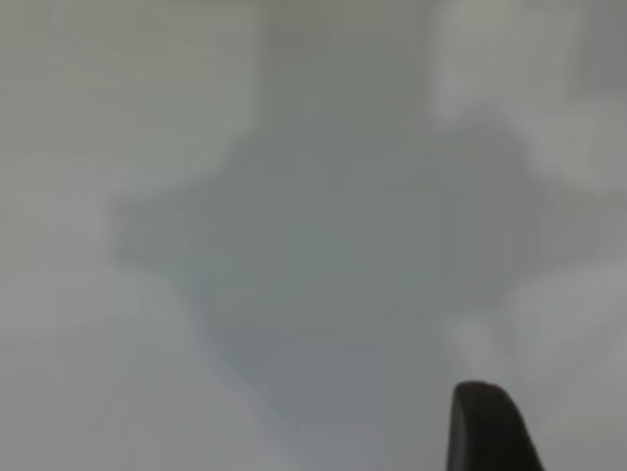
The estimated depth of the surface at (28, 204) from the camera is 25.1 cm.
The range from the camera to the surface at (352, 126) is 24.0 cm.
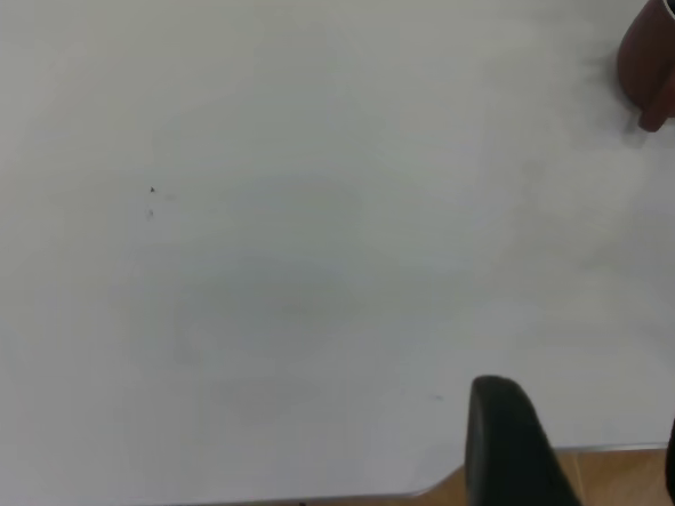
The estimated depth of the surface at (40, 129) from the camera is 56.7 cm.
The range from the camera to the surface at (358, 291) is 51.3 cm.
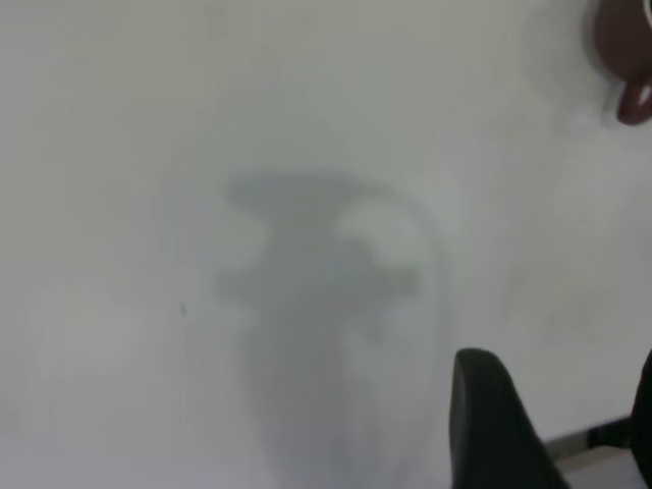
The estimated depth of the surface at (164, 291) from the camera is 53.6 cm.
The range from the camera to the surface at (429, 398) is 53.7 cm.
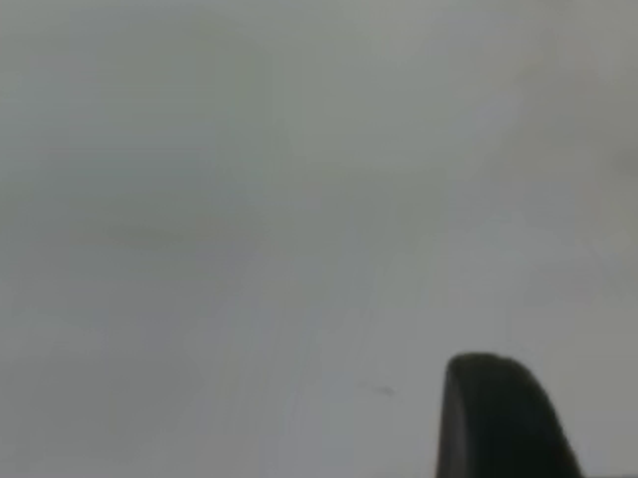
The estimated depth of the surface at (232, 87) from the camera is 53.2 cm.
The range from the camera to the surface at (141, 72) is 53.1 cm.
